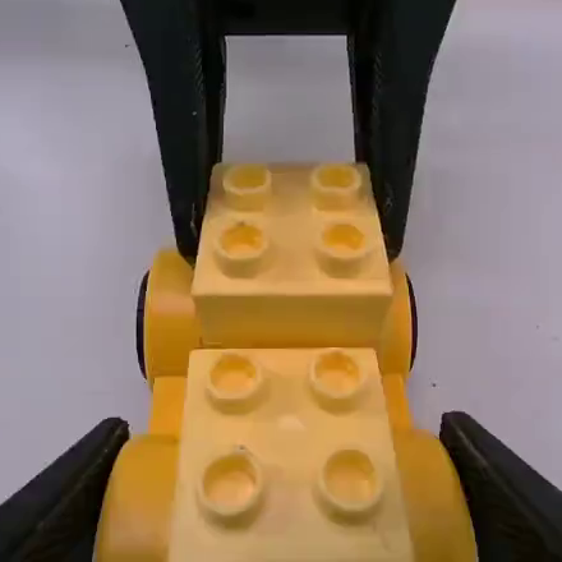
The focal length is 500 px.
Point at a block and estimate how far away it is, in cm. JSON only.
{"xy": [290, 478], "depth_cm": 7.0}
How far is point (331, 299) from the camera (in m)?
0.083
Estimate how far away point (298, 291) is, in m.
0.082
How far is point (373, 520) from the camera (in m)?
0.066
